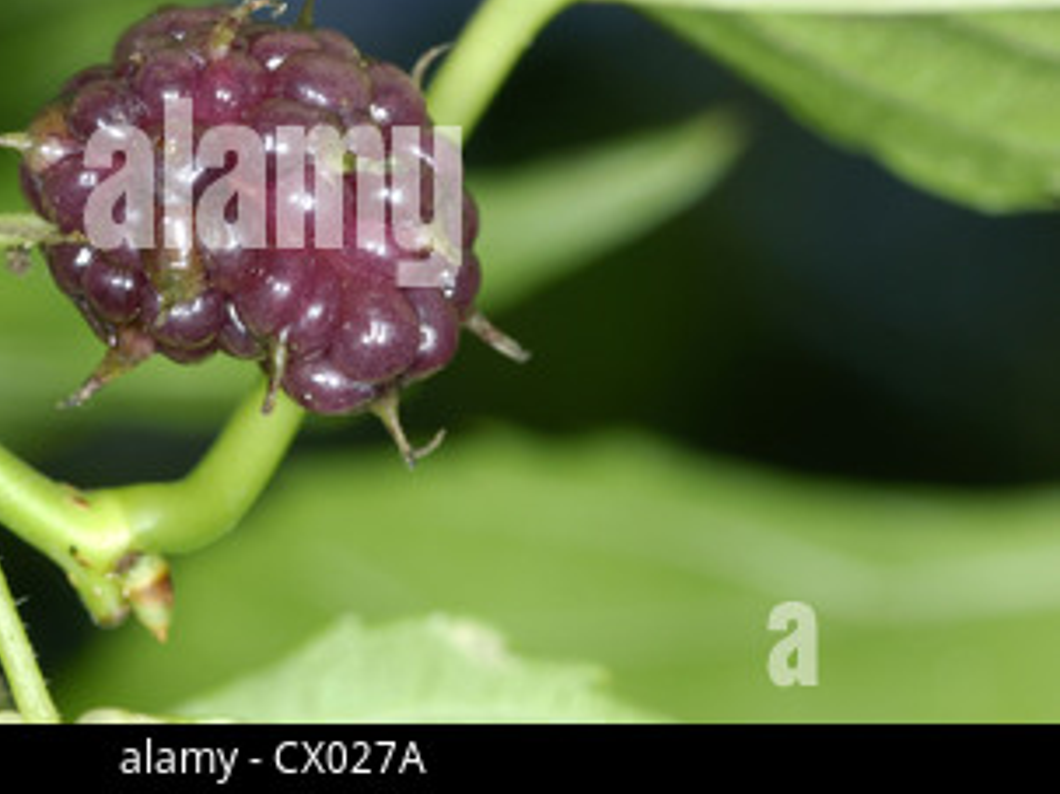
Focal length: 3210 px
**Question:** Check whether the width of the purple mulberry fruit at (260, 211) is under 0.03 m.
**Answer:** Yes

**Question:** What's the depth to the purple mulberry fruit at (260, 211), in m?
**Answer:** 0.109 m

